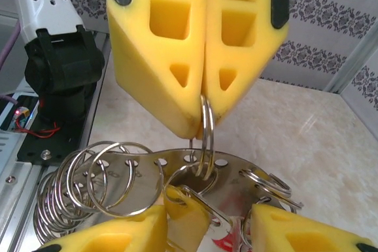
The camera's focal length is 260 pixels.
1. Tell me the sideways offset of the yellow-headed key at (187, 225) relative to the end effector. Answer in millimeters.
left: 9
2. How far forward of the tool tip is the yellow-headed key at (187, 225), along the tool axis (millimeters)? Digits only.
7
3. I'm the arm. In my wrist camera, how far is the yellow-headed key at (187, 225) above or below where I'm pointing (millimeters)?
down: 12
